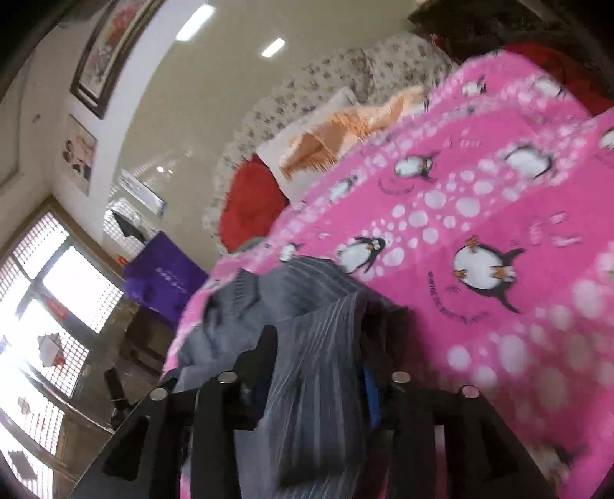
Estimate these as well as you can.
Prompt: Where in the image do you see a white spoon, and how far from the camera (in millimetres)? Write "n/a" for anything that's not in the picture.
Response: n/a

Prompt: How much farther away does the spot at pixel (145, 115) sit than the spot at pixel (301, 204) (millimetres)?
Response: Around 503 millimetres

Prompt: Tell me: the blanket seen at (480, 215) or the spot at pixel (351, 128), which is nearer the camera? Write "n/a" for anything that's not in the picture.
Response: The blanket seen at (480, 215)

